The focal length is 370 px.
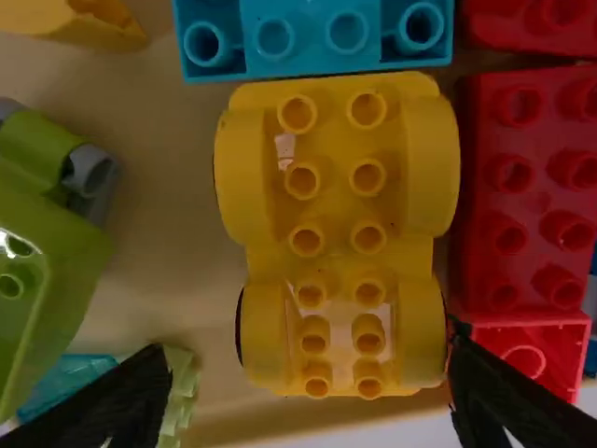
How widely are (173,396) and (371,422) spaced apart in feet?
0.23

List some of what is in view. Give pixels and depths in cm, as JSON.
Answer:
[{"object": "teal block", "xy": [76, 378], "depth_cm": 14.1}, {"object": "smaller red block", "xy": [532, 358], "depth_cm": 10.4}, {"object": "pale green block", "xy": [178, 402], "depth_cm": 12.2}, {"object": "turquoise block", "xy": [312, 38], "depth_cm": 8.4}, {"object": "long red block", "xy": [532, 187], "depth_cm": 8.9}]

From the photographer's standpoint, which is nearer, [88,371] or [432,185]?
[432,185]

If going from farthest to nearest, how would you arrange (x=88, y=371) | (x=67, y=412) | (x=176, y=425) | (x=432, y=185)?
(x=88, y=371) → (x=176, y=425) → (x=432, y=185) → (x=67, y=412)

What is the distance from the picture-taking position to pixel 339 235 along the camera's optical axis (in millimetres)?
93

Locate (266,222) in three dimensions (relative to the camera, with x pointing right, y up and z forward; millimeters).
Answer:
(-10, 1, 86)

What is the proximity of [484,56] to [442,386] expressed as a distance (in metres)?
0.11

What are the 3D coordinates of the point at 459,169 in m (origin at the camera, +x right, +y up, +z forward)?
(0.034, 0.013, 0.081)

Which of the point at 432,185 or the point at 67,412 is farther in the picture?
the point at 432,185

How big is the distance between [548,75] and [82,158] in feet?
0.39

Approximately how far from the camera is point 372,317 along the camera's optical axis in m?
0.10

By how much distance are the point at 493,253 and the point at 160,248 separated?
0.344 feet

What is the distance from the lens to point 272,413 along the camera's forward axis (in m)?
0.14

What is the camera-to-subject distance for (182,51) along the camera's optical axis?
0.09 m

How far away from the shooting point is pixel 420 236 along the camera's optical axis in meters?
0.09

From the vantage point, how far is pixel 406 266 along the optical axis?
96 mm

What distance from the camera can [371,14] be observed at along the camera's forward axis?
8.1 centimetres

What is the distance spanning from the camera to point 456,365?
9.0cm
